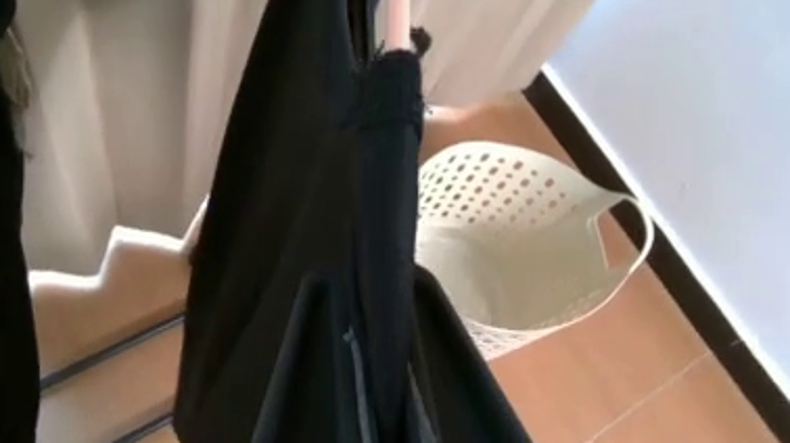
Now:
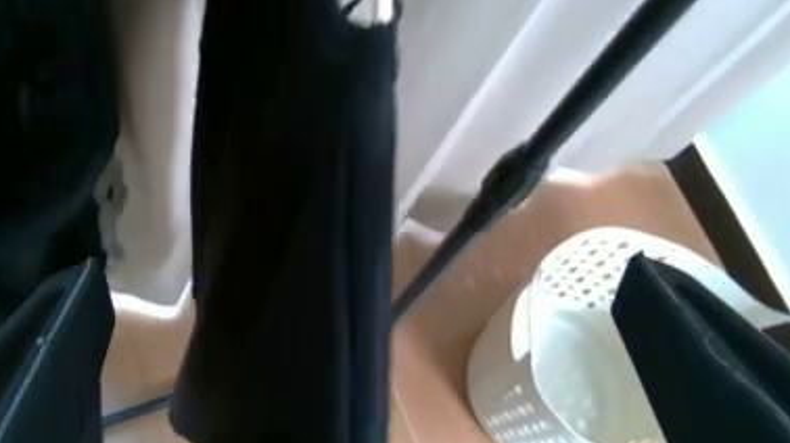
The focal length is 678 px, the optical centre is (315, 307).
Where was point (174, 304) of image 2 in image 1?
[96, 273]
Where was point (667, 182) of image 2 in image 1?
[526, 108]
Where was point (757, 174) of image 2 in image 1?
[597, 88]
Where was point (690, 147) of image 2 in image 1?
[540, 75]
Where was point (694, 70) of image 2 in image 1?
out of view
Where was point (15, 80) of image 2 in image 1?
out of view
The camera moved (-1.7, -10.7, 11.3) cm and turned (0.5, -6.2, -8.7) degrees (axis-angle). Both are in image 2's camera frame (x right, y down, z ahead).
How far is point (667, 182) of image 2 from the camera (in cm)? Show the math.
Same point in image 1: (526, 108)
Lens distortion: small
With the camera's turn undone = (526, 108) rotated by (-0.5, 6.2, 8.7) degrees = (638, 147)
Disparity in y = 147 - 182 = -35 px
Pixels from centre = 147 - 307 = -160 px
Depth = (focal length × move down - pixels from centre × move ahead) / disparity = (678 × (-10.7) - (-160) × 11.3) / (-35) = (-7254.6 - (-1808)) / (-35) = -5446.6 / (-35) = 155.6 cm
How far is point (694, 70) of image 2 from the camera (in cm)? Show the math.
Same point in image 1: out of view, so can't triangulate
Depth by eye ≈ 113.1 cm
